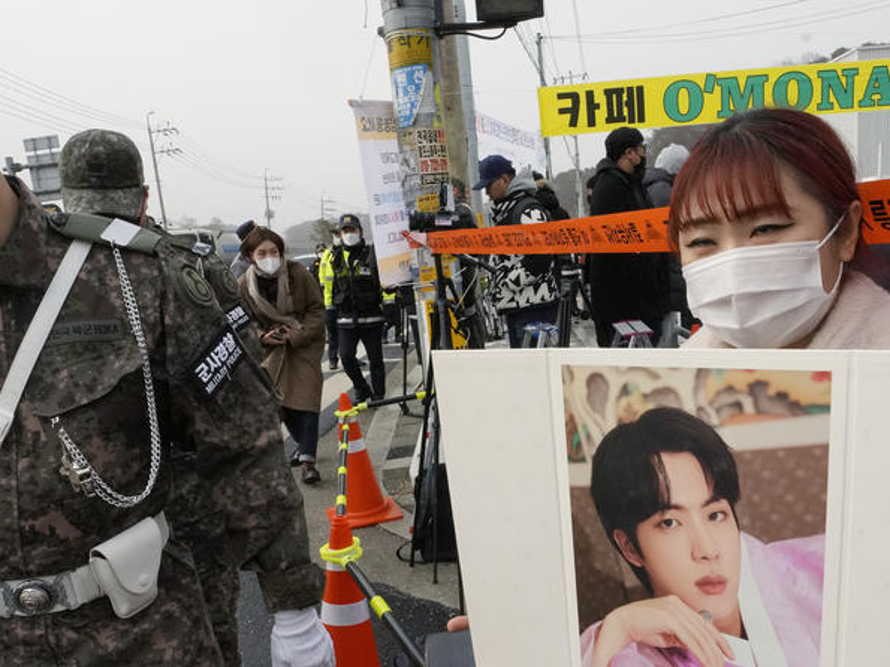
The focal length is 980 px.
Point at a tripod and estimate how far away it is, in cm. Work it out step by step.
Location: (434, 440)
Edge pixels: (431, 581), (443, 263)
Size in the image = √((443 − 431)² + (581 − 263)²) = 318 px
True size ≈ 117.6 cm
Depth = focal length × true size / size in the image = 980 × 117.6 / 318 = 362.4 cm
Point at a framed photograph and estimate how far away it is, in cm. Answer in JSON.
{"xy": [775, 564], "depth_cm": 96.8}
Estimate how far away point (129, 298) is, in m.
1.682
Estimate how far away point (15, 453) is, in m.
1.571
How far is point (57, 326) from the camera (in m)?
1.614
